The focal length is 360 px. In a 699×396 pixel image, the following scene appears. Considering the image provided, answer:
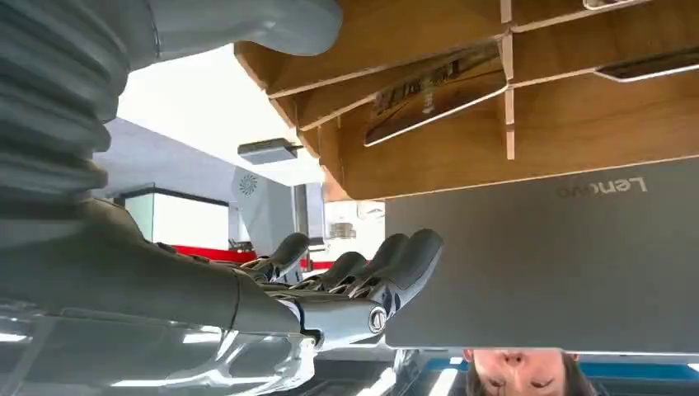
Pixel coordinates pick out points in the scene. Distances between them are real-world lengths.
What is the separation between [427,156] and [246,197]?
1422mm

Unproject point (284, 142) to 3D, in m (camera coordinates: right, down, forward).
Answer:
(-0.088, -0.078, 0.482)

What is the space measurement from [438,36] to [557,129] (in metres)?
0.087

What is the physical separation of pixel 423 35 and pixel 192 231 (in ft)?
12.605

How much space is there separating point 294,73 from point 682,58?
144mm

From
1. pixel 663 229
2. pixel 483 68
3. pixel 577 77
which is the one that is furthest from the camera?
pixel 663 229

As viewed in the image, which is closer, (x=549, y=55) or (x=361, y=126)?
(x=549, y=55)

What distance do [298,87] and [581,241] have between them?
23.6cm

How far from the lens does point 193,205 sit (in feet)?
11.946

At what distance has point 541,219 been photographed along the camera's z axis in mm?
280

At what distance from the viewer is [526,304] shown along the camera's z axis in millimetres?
262

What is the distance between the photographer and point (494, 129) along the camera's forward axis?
193 millimetres

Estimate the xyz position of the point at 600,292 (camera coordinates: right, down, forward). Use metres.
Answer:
(0.175, 0.064, 0.247)

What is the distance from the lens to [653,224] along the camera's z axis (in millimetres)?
249

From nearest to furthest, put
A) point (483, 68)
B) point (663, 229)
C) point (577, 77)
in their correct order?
1. point (483, 68)
2. point (577, 77)
3. point (663, 229)

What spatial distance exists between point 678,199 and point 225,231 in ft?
13.489

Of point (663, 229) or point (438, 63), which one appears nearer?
point (438, 63)

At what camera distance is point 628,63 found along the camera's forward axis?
130 millimetres

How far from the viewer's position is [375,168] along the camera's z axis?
21.5 cm

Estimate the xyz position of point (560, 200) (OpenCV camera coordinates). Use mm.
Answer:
(166, 0, 280)

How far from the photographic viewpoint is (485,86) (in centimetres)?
11.6

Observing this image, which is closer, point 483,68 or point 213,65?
point 483,68

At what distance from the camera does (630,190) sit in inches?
10.34
